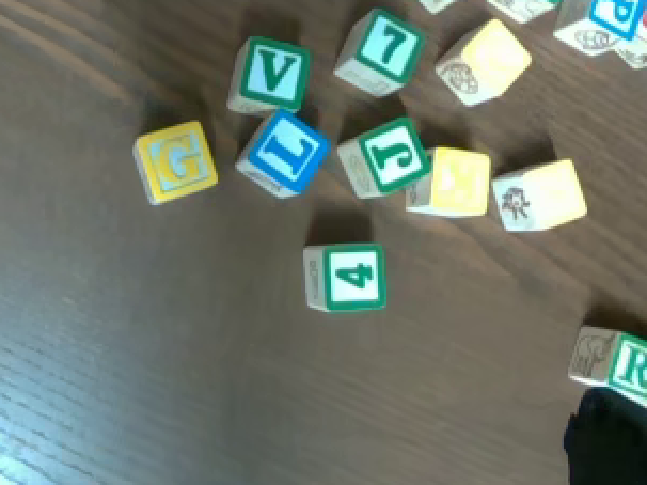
Would the left-right distance between the yellow cube at (447, 193) and the blue-lettered cube at (285, 152) start shrinking if the yellow cube at (447, 193) rolled toward the right of the picture?
=> No
Which way would a fan aimed from the yellow cube at (447, 193) at the blue-lettered cube at (285, 152) push the air, left or right as seen by the camera?
=> Left
For a person standing where the camera is and facing the same way, which hand, right or left, is farther from the block at (485, 63)?
=> Left
